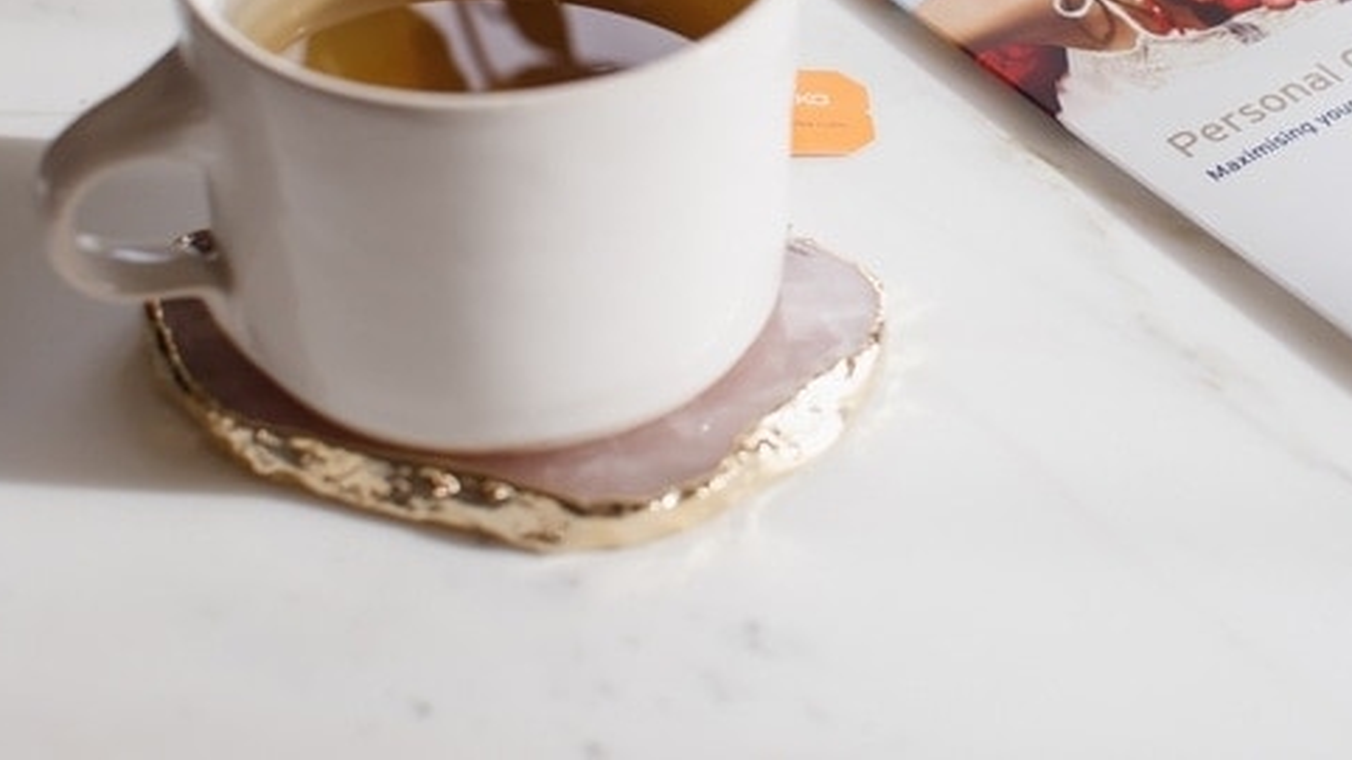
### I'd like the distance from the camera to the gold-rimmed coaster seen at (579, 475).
0.572 meters.

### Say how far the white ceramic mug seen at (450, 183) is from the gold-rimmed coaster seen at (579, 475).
0.061 meters.

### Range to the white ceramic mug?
0.535 meters.

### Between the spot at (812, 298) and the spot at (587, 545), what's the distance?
0.060 meters.

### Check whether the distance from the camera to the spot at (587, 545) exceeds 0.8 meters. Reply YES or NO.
NO.

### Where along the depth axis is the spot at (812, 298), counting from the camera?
0.608 meters.

